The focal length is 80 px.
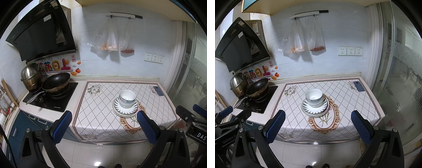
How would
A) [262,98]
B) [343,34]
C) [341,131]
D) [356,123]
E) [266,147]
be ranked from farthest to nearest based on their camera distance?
[262,98] > [343,34] > [341,131] > [356,123] > [266,147]

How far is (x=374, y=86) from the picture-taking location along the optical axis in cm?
72.0

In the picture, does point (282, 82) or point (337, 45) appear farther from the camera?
point (282, 82)

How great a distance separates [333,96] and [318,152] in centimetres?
89.8

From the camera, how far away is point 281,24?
1.653ft

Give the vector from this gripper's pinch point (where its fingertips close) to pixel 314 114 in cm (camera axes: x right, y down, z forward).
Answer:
(-2.7, 13.8, 37.0)

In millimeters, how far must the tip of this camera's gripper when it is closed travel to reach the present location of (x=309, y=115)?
397

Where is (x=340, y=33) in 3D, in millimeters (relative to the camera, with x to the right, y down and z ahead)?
(200, -493, 578)

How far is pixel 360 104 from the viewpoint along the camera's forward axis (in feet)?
1.801

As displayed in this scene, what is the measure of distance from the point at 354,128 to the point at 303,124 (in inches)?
13.71

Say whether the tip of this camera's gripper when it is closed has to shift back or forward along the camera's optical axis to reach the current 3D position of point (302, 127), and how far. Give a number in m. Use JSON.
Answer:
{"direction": "forward", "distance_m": 0.338}

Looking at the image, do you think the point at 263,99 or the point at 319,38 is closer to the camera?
the point at 319,38

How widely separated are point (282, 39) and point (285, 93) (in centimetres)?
51.7

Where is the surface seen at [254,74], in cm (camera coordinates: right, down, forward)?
(-89.8, -18.1, 84.9)

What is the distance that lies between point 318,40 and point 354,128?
752mm

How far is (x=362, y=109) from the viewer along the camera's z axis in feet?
1.684

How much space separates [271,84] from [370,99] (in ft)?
3.692

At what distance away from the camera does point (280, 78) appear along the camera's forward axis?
0.901 meters

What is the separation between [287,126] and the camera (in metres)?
0.474

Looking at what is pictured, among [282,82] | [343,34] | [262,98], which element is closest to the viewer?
[343,34]

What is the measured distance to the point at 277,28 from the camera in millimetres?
526

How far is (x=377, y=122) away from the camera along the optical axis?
0.454 metres

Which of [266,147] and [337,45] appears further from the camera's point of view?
[337,45]

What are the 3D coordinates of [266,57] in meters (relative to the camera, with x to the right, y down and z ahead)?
(-0.516, -0.300, 0.631)

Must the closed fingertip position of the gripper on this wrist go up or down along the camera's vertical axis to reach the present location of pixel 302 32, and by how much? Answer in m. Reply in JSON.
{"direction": "up", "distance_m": 0.514}

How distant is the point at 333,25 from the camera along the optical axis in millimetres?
531

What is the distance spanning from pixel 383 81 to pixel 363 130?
0.767m
